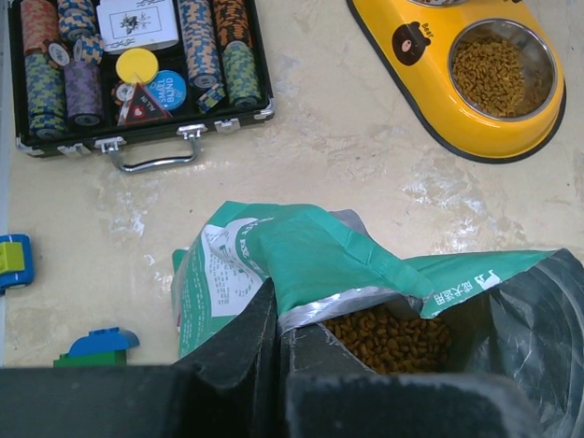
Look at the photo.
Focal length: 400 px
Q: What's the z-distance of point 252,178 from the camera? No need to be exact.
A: ~50 centimeters
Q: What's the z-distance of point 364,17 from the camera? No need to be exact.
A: ~53 centimeters
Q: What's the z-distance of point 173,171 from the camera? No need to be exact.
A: ~50 centimeters
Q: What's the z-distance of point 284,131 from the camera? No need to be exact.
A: ~51 centimeters
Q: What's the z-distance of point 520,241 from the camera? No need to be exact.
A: ~49 centimeters
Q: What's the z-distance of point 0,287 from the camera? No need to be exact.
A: ~45 centimeters
